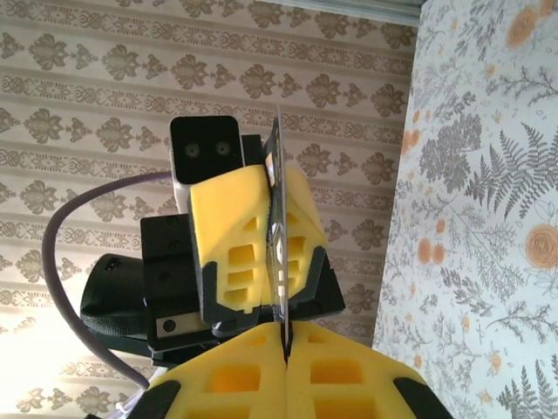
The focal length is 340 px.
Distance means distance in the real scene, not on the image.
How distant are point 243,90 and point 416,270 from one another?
465mm

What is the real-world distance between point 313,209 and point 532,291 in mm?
294

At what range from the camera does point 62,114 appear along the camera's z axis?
664 mm

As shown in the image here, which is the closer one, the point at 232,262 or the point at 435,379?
the point at 232,262

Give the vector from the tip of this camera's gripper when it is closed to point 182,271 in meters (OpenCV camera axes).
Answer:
(-0.052, -0.003, 0.082)

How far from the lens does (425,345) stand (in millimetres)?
482

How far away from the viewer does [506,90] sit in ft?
1.235

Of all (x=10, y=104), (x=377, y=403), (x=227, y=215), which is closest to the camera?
(x=377, y=403)

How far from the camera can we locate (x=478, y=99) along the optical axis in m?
0.425

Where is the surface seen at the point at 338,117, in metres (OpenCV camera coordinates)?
(0.117, -0.188, 0.699)

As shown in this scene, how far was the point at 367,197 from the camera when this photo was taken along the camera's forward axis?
71.9 centimetres

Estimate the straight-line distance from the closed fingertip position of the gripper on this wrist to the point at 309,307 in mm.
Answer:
85

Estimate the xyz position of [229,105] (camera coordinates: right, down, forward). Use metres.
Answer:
(-0.104, -0.209, 0.683)

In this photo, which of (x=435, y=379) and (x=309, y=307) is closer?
(x=309, y=307)

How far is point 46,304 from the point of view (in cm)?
69.4

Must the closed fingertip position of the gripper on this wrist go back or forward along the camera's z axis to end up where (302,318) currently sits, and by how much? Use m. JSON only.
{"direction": "forward", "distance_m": 0.079}

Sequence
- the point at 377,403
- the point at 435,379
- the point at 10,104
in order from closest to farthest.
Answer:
the point at 377,403
the point at 435,379
the point at 10,104

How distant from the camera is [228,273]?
0.134m

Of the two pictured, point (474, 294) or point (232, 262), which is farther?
point (474, 294)

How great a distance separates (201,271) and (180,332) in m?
0.061

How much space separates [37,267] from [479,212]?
79.3 cm

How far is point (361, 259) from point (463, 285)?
321 mm

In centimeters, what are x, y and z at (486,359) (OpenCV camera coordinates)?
(21.9, 16.0, 35.9)

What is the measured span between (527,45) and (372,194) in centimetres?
39.7

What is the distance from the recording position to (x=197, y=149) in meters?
0.202

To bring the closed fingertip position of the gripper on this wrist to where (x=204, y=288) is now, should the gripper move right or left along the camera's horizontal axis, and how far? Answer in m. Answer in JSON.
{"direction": "left", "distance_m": 0.031}

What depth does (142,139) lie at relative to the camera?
0.678 m
